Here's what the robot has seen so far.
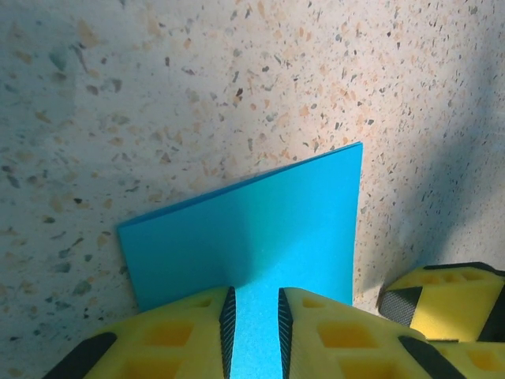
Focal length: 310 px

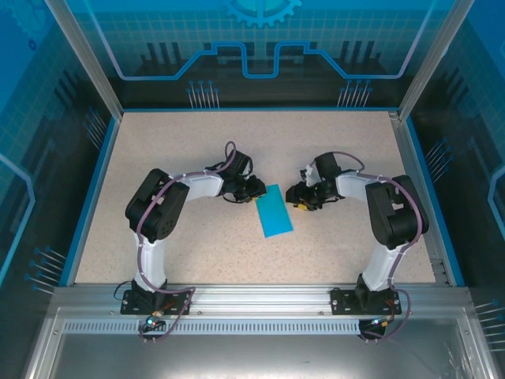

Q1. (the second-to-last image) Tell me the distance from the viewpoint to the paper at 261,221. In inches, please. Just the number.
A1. 3.8

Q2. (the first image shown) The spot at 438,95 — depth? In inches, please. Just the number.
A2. 6.0

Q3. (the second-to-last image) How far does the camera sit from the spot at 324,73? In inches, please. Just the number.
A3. 3.9

